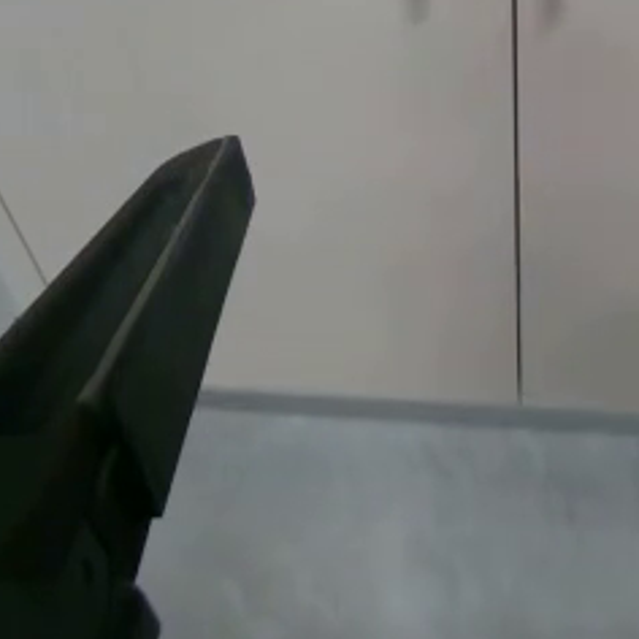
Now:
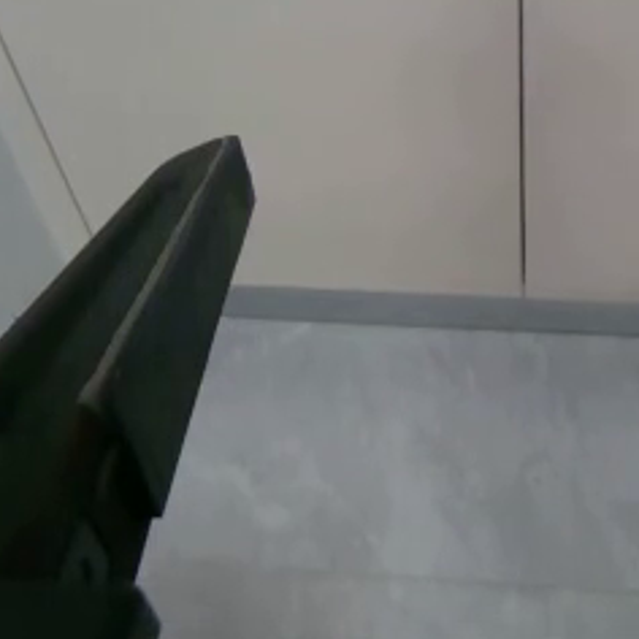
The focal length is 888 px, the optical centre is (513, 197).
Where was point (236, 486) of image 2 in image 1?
[228, 596]
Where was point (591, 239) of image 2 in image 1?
[589, 352]
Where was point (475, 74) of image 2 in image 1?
[469, 205]
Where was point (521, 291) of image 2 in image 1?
[516, 400]
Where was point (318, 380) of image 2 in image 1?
[311, 478]
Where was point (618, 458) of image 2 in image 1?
[616, 567]
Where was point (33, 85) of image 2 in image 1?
[16, 210]
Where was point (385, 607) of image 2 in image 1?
out of view
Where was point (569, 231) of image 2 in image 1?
[566, 345]
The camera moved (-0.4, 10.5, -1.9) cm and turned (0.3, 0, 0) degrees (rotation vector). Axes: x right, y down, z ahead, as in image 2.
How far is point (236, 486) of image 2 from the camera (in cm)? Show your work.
In image 1: (228, 596)
Lens distortion: small
Corrected for the turn = (228, 596) rotated by (-0.3, 0, 0) degrees = (227, 602)
Disparity in y = 602 − 486 = 116 px
Pixels from centre = 602 − 197 = 405 px
Depth = (focal length × move down − pixels from centre × move ahead) / disparity = (888 × 10.5 − 405 × (-1.9)) / 116 = (9324 − (-769.5)) / 116 = 10093.5 / 116 = 87.0 cm
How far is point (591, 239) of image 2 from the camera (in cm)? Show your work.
In image 1: (589, 352)
Lens distortion: small
Corrected for the turn = (589, 352) rotated by (-0.3, 0, 0) degrees = (589, 357)
Disparity in y = 357 − 239 = 118 px
Pixels from centre = 357 − 197 = 160 px
Depth = (focal length × move down − pixels from centre × move ahead) / disparity = (888 × 10.5 − 160 × (-1.9)) / 118 = (9324 − (-304)) / 118 = 9628 / 118 = 81.6 cm
